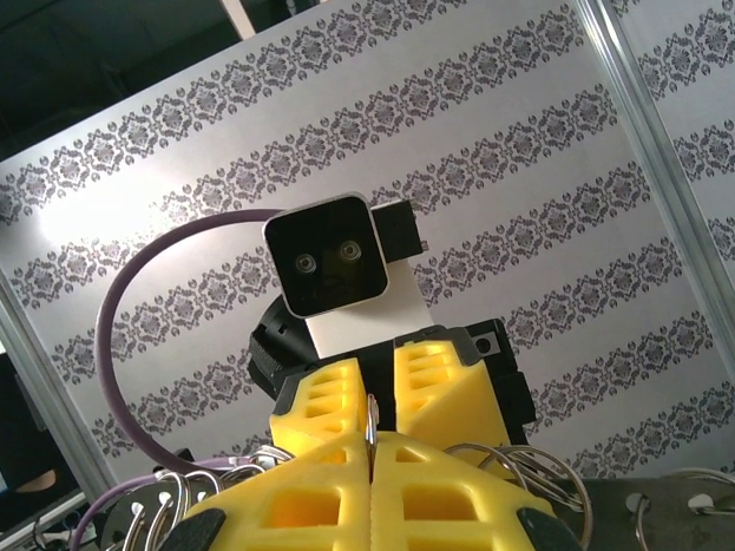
(1) Depth to the spot at (571, 210), please.
Solution: About 29.4 inches.
(2) Estimate depth: the spot at (204, 28).
Solution: About 128.9 inches.
(3) Camera distance of the spot at (454, 269)?
Solution: About 29.3 inches.
(4) Check whether the distance from the camera to the spot at (185, 12) exceeds 200 inches. (Y/N)
Solution: N.
